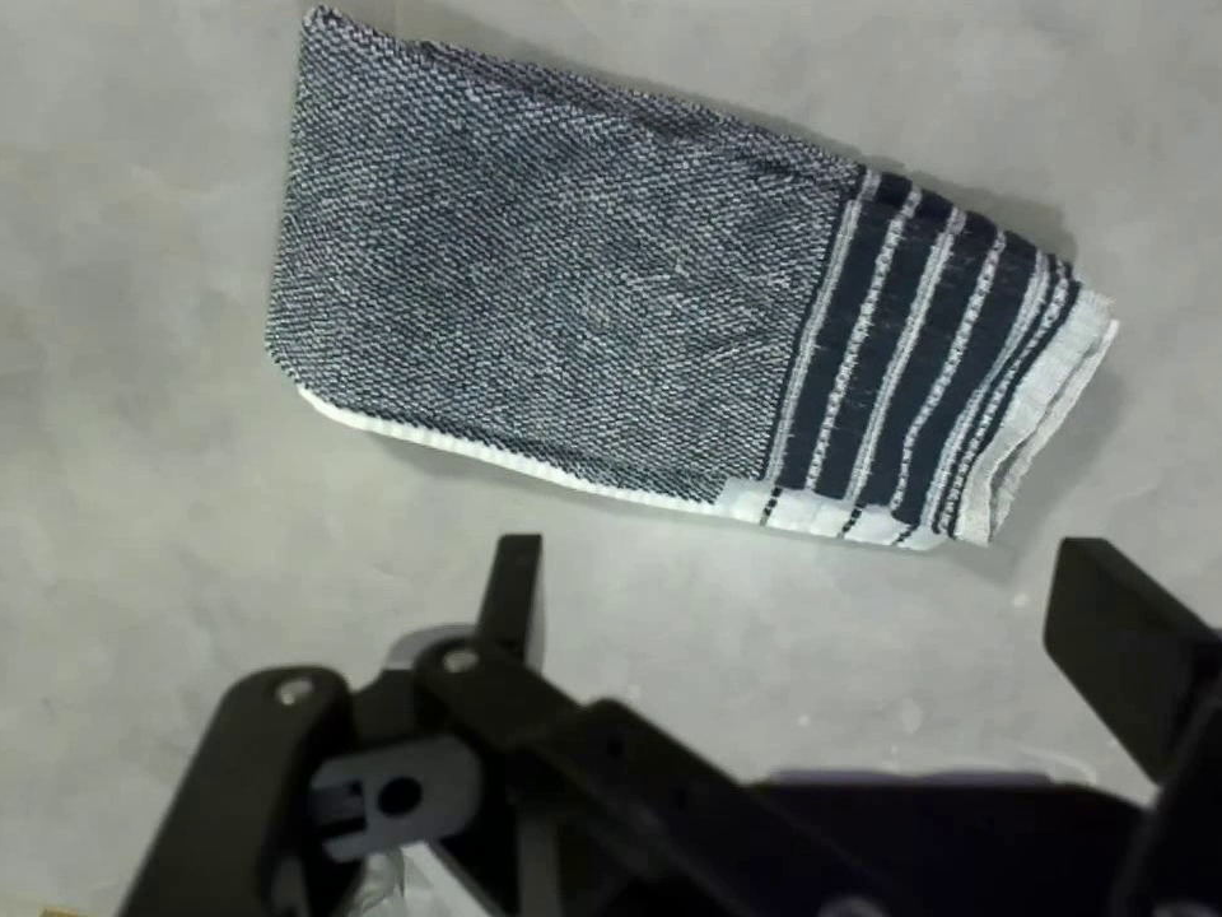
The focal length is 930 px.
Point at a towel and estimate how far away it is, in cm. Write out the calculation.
Position in the image: (619, 297)
Edges: (284, 205), (1068, 407)
Apparent size = √((1068 - 284)² + (407 - 205)²) = 810 px
True size ≈ 33.1 cm
Distance = focal length × true size / apparent size = 930 × 33.1 / 810 = 38.0 cm
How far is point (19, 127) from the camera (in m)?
0.394
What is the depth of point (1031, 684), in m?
0.500
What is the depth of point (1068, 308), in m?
0.360
